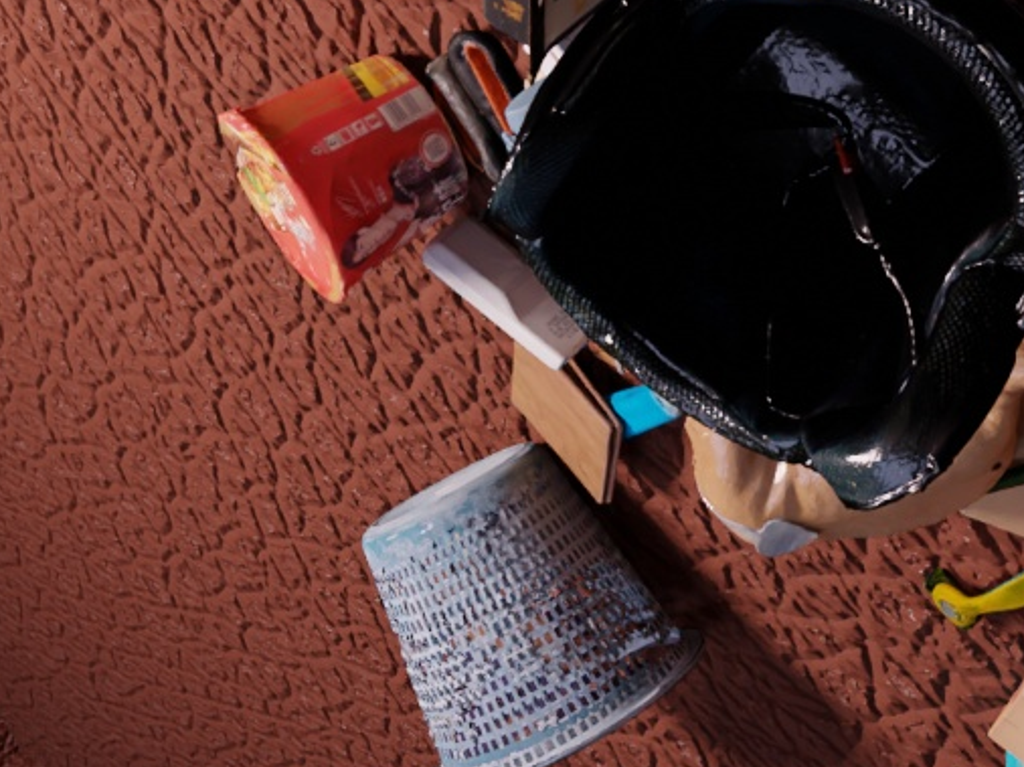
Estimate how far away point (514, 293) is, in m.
1.208
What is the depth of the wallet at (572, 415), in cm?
127.7
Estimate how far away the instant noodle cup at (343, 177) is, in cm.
117.0
